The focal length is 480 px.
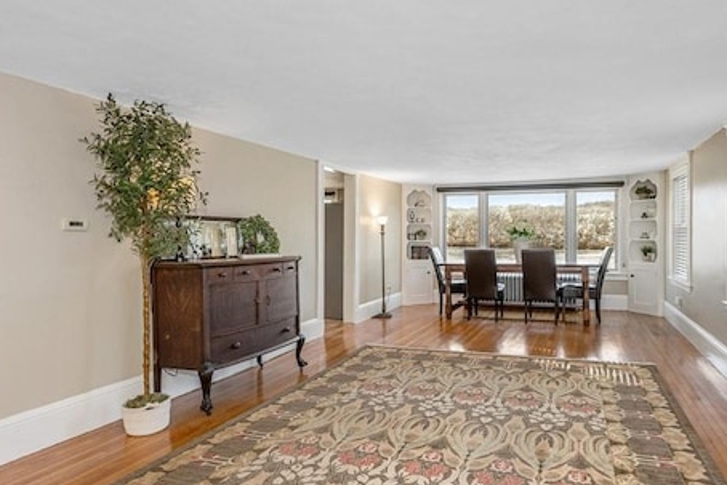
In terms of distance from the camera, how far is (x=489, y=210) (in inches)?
346

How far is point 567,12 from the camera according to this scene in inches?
77.4

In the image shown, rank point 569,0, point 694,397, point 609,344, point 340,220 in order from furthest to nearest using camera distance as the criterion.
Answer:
1. point 340,220
2. point 609,344
3. point 694,397
4. point 569,0

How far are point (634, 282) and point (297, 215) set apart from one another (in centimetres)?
564

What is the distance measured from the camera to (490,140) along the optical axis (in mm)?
4726

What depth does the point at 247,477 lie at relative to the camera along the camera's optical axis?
2609 millimetres

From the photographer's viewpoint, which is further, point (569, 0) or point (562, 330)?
point (562, 330)

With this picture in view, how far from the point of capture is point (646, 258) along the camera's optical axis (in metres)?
7.35

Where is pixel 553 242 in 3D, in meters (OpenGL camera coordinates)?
(3.47, 0.00, -8.30)

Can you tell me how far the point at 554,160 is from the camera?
5.94 meters

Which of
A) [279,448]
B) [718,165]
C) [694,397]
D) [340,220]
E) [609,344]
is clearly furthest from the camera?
[340,220]

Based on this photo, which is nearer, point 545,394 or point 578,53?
point 578,53

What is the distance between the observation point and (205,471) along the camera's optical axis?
272 cm

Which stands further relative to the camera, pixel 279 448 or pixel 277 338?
pixel 277 338

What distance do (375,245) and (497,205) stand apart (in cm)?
254

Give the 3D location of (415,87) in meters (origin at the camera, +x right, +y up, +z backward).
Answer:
(0.35, 1.02, -3.09)

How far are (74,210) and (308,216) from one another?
279cm

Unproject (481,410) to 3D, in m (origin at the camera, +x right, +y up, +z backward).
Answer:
(0.87, -1.22, -3.39)

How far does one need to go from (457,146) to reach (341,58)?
2.72 metres

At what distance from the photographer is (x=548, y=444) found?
9.13 ft

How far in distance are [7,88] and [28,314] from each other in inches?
53.0

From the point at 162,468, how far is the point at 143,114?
7.25 ft

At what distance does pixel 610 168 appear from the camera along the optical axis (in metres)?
6.66
